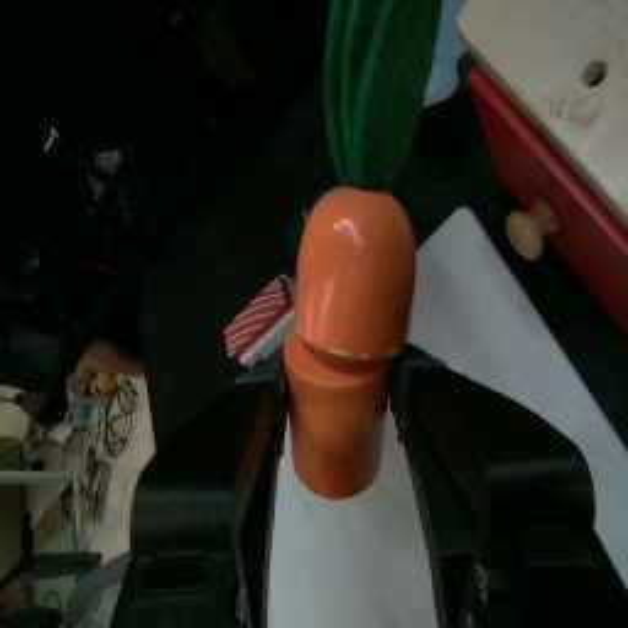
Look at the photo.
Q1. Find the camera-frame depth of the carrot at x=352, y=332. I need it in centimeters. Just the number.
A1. 11.1

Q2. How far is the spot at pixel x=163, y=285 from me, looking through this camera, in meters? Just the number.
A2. 0.498

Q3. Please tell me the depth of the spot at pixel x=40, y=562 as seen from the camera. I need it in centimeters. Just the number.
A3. 87.1

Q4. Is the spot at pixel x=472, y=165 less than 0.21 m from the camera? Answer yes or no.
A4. no

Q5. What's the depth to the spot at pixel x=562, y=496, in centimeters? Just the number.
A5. 7.1

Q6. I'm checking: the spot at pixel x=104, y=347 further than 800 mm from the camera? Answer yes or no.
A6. yes

